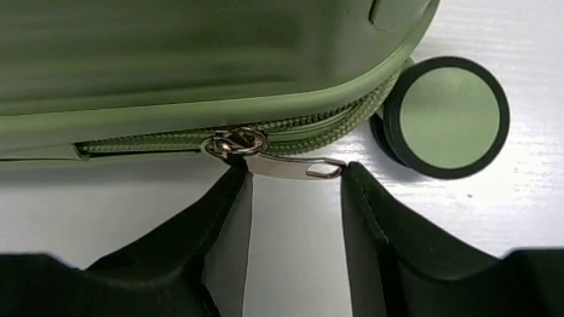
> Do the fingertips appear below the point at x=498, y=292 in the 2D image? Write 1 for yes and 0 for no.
0.
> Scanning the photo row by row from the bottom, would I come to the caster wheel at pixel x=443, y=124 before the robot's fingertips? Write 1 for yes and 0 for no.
0.
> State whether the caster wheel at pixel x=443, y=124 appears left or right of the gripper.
Right.
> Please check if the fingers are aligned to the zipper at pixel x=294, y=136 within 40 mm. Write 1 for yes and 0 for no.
1
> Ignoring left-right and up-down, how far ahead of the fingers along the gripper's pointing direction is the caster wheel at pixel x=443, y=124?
0.048 m.
